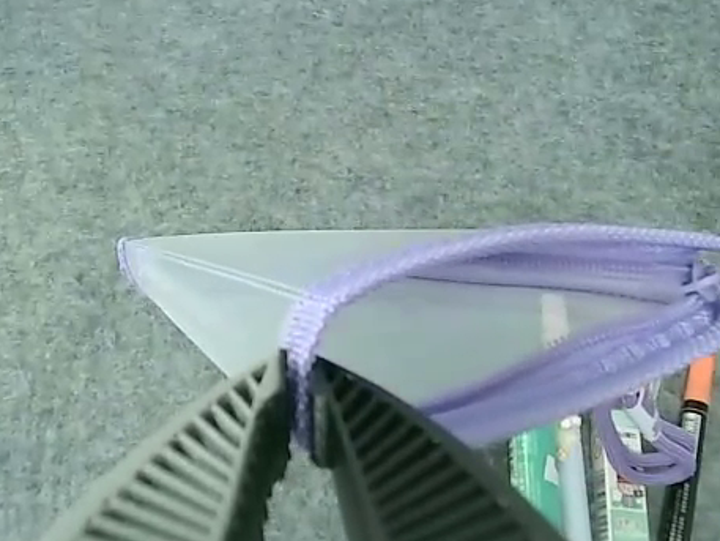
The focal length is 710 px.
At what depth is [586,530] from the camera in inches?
11.49

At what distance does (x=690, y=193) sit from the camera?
0.382m

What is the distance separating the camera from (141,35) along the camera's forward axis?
1.312ft

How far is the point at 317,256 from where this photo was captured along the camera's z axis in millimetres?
345

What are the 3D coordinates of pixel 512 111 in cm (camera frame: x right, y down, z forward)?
(8.5, -8.9, 39.8)

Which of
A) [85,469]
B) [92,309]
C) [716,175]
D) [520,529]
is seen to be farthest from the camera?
[716,175]

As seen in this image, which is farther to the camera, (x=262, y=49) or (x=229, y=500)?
(x=262, y=49)

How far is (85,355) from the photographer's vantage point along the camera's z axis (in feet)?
1.034

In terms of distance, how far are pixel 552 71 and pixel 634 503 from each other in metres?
0.239

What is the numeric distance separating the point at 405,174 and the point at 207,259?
112 millimetres

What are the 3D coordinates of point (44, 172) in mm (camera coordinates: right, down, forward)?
(-158, -49, 355)

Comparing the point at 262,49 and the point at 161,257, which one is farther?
the point at 262,49

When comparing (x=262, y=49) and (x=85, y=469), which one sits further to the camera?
(x=262, y=49)

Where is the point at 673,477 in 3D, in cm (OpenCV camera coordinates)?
(13.4, 8.8, 30.9)

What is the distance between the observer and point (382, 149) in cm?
37.9

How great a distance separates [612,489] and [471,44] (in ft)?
0.835

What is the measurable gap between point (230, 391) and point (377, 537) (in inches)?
1.53

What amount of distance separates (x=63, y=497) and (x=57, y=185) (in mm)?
152

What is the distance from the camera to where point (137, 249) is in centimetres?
34.0

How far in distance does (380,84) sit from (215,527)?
0.343 m

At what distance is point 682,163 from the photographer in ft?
1.281

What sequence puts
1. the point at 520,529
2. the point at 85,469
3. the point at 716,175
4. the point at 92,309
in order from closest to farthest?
the point at 520,529, the point at 85,469, the point at 92,309, the point at 716,175

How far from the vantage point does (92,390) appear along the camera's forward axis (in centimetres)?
30.9
